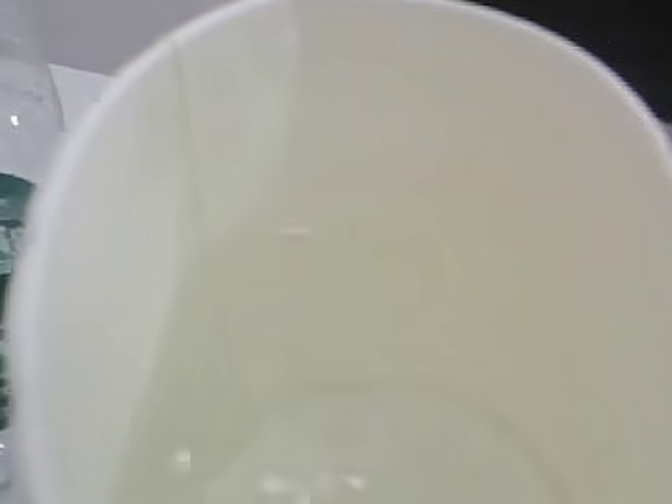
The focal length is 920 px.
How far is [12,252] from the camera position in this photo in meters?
0.243

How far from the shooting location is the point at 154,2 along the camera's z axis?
0.974 metres

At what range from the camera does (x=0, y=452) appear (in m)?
0.283

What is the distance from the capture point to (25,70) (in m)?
0.230

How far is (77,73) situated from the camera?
56.1 cm
